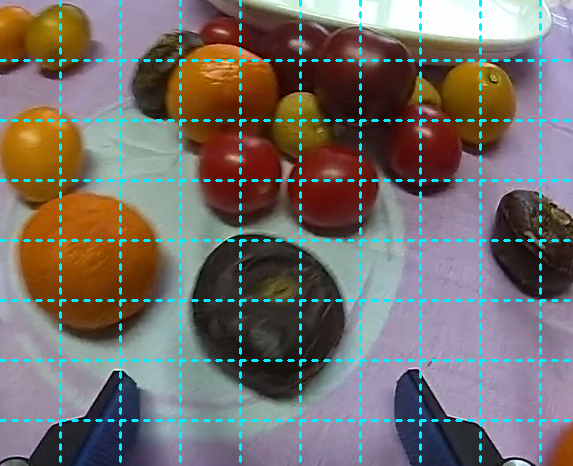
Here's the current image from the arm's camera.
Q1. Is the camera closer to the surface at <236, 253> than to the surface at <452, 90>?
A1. yes

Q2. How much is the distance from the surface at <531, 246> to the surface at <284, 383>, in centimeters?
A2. about 9.7 cm

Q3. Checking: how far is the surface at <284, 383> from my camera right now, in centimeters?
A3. about 11.7 cm

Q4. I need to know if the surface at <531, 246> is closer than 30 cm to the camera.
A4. yes

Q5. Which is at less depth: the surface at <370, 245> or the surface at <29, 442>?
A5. the surface at <29, 442>

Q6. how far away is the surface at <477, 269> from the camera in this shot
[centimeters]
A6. about 16.0 cm

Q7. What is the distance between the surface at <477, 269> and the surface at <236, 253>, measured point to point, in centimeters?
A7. about 8.8 cm

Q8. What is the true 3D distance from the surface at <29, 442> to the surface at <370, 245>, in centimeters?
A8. about 13.0 cm

